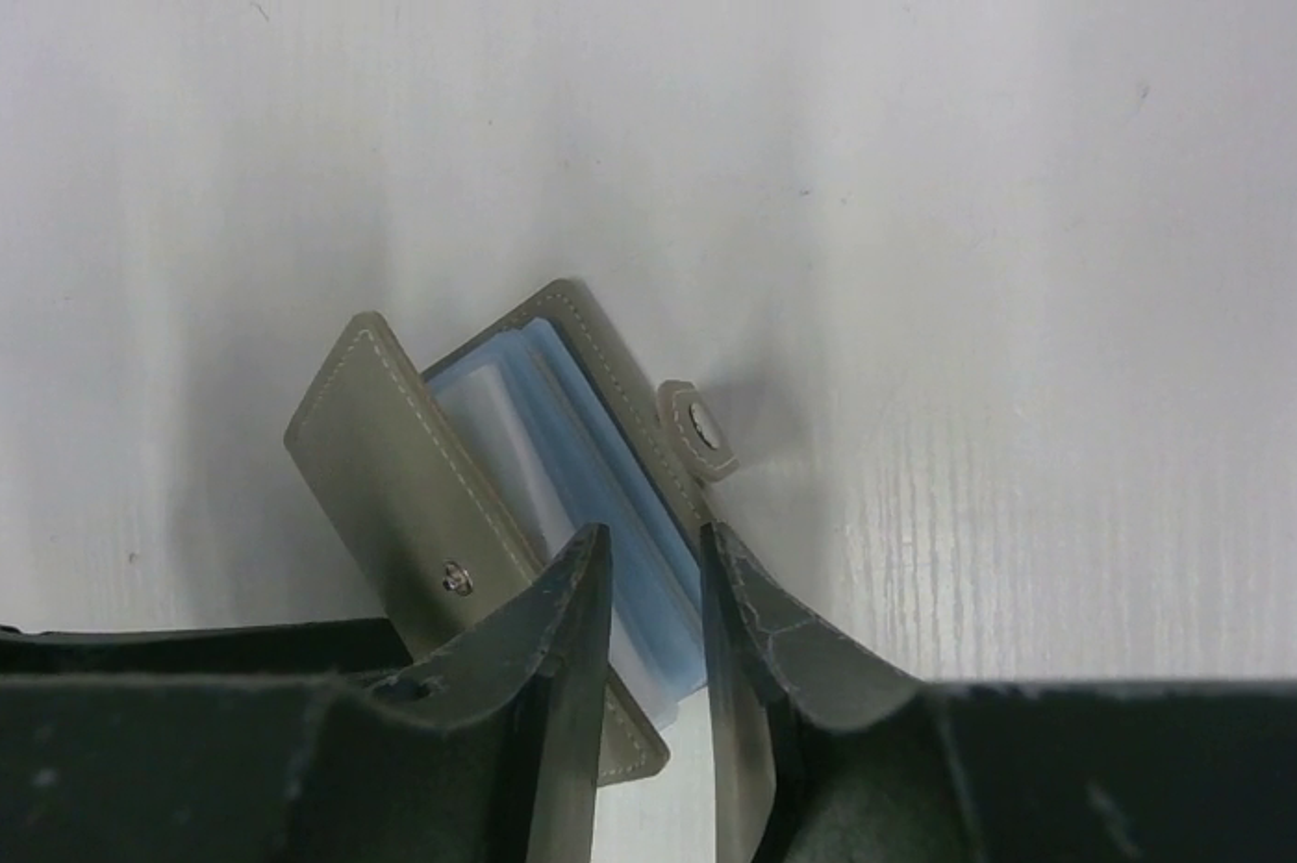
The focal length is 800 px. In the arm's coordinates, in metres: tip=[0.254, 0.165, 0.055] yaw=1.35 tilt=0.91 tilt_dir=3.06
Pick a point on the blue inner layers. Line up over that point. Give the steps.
Blue inner layers: at (621, 465)
Going straight down, the gripper lands at: (673, 526)
Error right in the image ≈ -0.011 m
Error up in the image ≈ 0.014 m
Image right, in the arm's axes = (cos(yaw), sin(yaw)) = (cos(1.35), sin(1.35)) = (0.219, 0.976)
Image up, in the arm's axes = (-sin(yaw), cos(yaw)) = (-0.976, 0.219)
Move = error right * image right + error up * image up = -0.011 * (0.219, 0.976) + 0.014 * (-0.976, 0.219) = (-0.016, -0.008) m
Goal = tip + move = (0.254, 0.165) + (-0.016, -0.008) = (0.238, 0.157) m
Distance to move = sqrt((-0.016)^2 + (-0.008)^2) = 0.018 m
Lined up already (within 0.02 m)? 0.018 < 0.02, so yes
